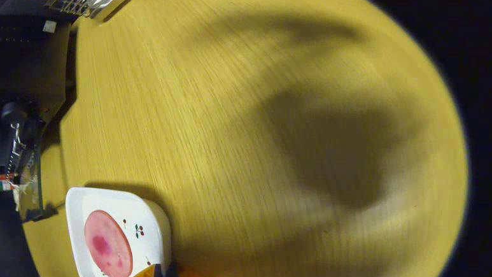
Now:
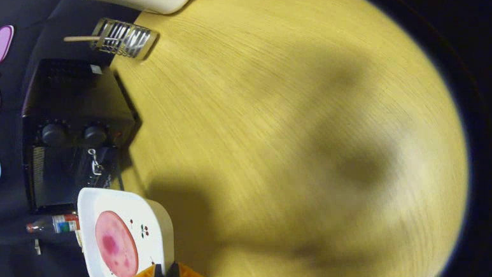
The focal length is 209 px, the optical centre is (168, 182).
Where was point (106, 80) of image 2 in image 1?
[56, 40]
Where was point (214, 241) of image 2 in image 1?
hidden
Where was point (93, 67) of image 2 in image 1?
[47, 25]
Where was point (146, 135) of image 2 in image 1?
[79, 111]
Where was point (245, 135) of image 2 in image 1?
[177, 156]
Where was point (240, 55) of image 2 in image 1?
[216, 44]
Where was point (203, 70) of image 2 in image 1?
[159, 51]
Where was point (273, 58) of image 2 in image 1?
[260, 64]
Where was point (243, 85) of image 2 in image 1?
[200, 87]
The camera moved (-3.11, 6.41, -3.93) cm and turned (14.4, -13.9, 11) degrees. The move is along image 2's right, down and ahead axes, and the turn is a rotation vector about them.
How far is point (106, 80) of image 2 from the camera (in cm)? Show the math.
Same point in image 1: (56, 40)
Lens distortion: too large to triangulate
Depth by eye ~ 33.4 cm
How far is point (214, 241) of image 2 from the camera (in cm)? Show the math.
Same point in image 1: hidden, so can't triangulate
Depth by eye ~ 23.5 cm
